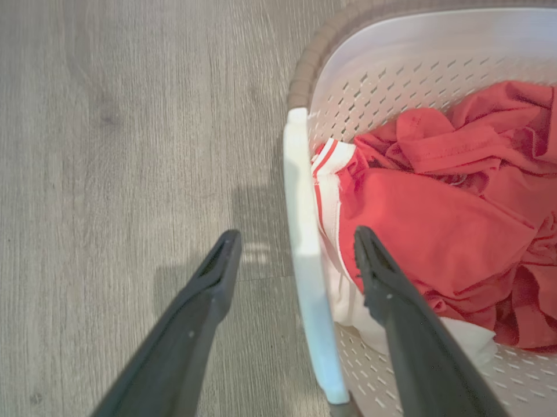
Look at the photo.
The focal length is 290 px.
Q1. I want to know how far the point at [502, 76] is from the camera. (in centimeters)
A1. 19.2 cm.

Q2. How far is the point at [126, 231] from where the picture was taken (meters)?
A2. 0.269 m.

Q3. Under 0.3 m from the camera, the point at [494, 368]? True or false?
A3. True.

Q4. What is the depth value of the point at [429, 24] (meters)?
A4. 0.141 m.

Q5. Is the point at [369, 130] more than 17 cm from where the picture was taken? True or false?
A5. True.

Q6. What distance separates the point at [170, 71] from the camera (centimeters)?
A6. 29.1 cm.

